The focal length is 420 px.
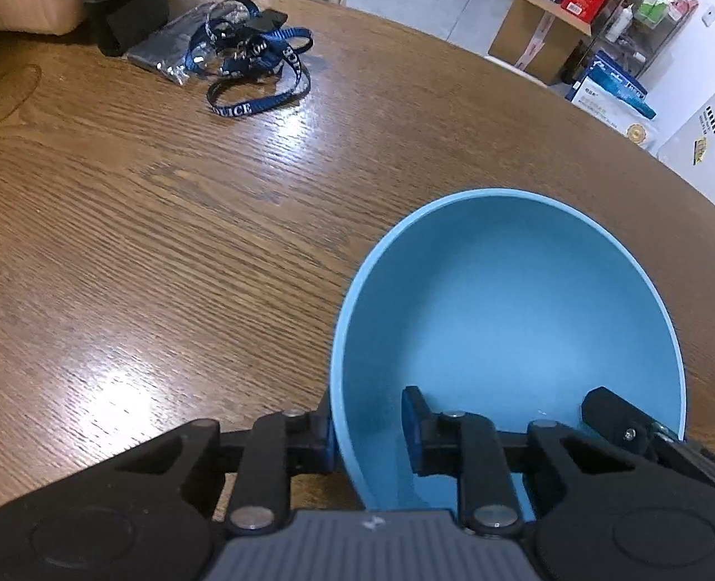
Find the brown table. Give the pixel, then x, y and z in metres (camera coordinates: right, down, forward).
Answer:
[127, 256], at (-0.127, -0.019, 0.204)

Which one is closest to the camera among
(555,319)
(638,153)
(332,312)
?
(555,319)

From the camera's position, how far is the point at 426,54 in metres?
0.298

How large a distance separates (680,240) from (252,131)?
0.348 meters

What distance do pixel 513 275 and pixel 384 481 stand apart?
11.0 cm

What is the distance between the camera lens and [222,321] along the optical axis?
0.657 ft

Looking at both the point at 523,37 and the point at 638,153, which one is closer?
the point at 638,153

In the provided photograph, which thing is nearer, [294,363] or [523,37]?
[294,363]

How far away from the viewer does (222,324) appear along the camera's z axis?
0.200 m

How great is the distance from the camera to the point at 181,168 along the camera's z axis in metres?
0.228

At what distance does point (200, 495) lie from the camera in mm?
75

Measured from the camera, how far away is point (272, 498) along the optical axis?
0.066m

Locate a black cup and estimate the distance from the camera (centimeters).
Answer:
[124,0], 21.5 centimeters

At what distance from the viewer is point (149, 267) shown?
0.204 metres

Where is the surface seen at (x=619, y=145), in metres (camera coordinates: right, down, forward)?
(0.232, -0.130, 0.302)

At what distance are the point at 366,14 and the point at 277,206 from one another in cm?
21.8

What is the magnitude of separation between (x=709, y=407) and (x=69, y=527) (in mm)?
364

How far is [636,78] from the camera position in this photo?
4.338 feet

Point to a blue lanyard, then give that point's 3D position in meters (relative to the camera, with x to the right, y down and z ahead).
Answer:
(255,61), at (-0.071, -0.155, 0.247)

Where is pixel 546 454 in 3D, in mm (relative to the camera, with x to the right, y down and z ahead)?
(40, 35, 78)
